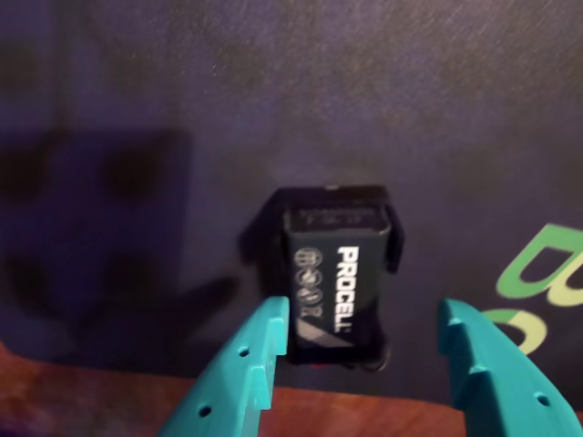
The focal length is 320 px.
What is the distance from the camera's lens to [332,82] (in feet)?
0.355

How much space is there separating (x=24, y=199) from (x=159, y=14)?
9.7 cm

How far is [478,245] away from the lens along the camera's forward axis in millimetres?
138

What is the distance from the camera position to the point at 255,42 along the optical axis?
10.3 centimetres

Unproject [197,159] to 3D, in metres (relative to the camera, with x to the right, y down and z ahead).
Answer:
(-0.027, -0.031, 0.125)

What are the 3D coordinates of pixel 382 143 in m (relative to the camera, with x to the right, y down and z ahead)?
(0.043, -0.036, 0.118)

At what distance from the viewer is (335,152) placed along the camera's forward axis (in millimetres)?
120

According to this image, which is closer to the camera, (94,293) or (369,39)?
(369,39)

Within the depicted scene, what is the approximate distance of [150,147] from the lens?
0.123m

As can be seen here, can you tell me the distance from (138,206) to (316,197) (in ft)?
0.251

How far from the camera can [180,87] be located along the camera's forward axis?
0.112m

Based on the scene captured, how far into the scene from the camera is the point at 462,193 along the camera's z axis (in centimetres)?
12.6

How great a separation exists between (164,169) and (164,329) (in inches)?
3.62

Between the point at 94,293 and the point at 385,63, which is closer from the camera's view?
the point at 385,63

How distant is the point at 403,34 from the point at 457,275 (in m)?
0.105

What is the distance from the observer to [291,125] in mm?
116
